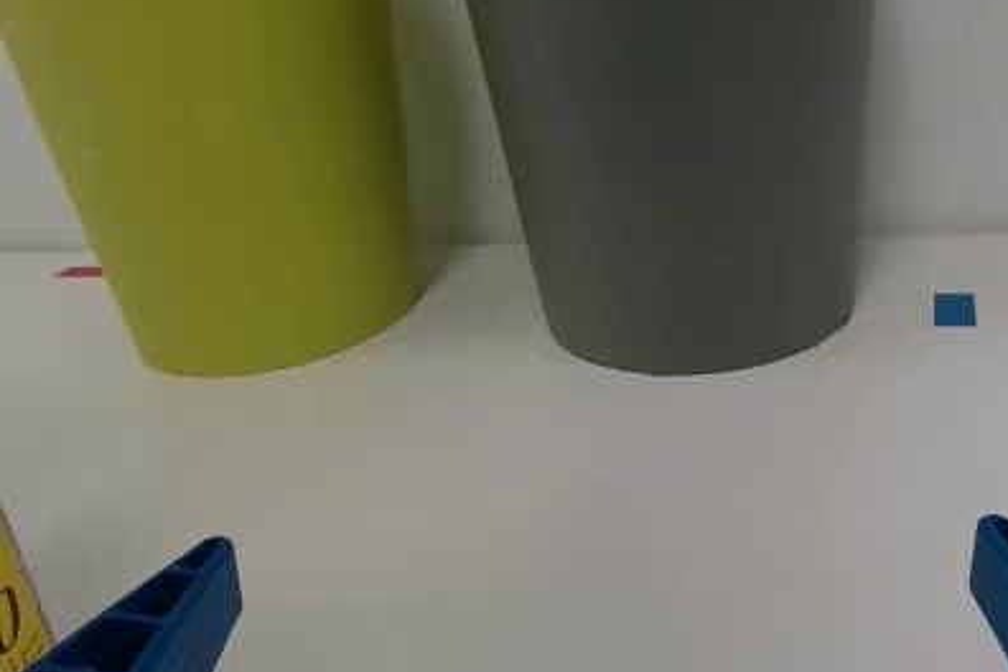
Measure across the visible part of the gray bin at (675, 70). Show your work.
True size ≈ 15.8 cm
Edge pixels: (496, 113), (863, 77)
Apparent size = √((863 - 496)² + (113 - 77)²) = 369 px
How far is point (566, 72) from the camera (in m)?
0.396
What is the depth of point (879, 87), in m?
0.544
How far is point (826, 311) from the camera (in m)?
0.451
